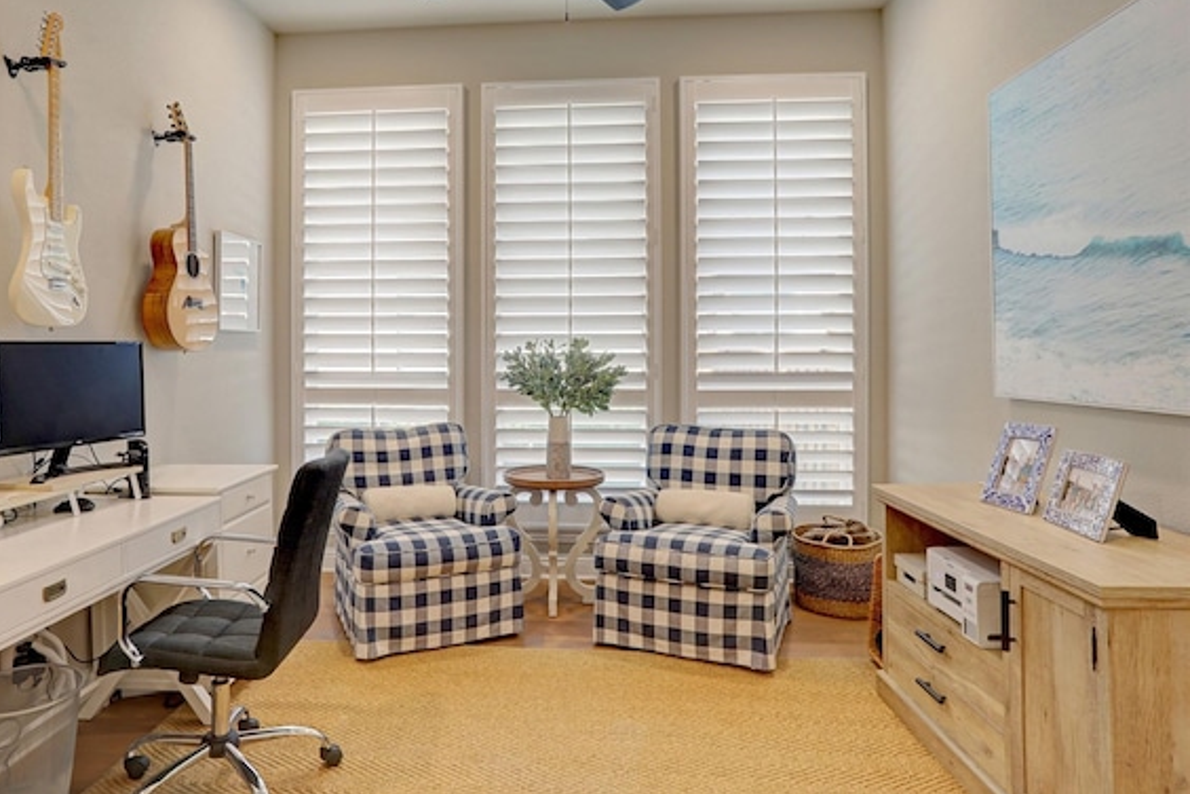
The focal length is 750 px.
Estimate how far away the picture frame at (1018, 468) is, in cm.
236.4
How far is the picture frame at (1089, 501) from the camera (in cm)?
203.5
